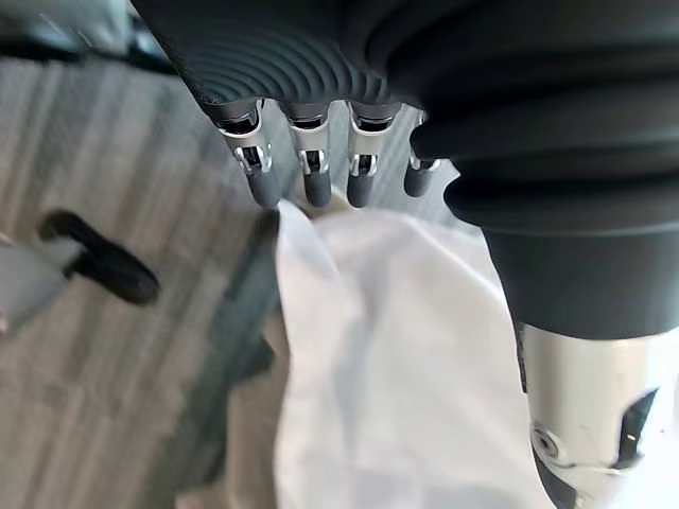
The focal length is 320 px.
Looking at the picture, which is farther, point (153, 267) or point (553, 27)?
point (153, 267)

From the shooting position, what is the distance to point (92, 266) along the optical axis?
1.755 ft

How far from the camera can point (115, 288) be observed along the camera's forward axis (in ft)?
1.815

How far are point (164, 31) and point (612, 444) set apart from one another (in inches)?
5.14

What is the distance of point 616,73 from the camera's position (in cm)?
4.2

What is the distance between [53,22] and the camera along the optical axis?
297 mm

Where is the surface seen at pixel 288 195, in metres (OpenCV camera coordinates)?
(-0.112, -0.128, 0.597)

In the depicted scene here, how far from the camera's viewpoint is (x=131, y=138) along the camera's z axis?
51.9 centimetres

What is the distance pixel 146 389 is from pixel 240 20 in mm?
739

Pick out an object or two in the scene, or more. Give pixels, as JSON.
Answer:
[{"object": "duvet", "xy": [393, 371]}]

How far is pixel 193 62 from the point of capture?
79 mm

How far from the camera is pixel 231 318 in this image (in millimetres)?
631

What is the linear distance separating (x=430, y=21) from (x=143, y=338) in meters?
0.706

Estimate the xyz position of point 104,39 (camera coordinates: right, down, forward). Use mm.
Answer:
(-266, -245, 348)

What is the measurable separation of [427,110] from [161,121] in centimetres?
59.2

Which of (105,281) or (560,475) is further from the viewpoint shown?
(105,281)

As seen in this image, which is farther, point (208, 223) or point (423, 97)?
point (208, 223)

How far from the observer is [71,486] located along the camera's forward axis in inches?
25.74
